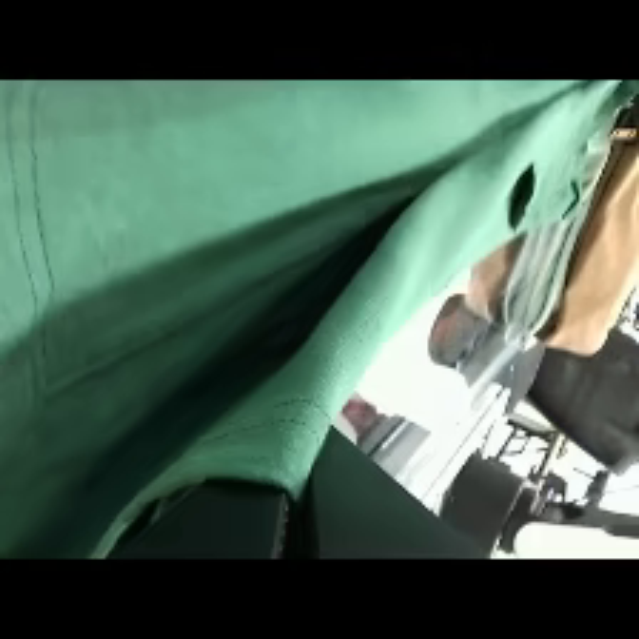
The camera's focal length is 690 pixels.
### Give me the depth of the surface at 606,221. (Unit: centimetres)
It's about 76.6 centimetres away.

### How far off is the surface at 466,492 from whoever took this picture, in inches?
Close to 31.0 inches.

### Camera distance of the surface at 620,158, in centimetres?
About 72.4 centimetres.

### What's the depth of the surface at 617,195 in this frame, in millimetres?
It's about 749 millimetres away.

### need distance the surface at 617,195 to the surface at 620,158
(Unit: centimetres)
That's roughly 4.3 centimetres.

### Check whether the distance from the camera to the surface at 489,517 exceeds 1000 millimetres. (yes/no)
no

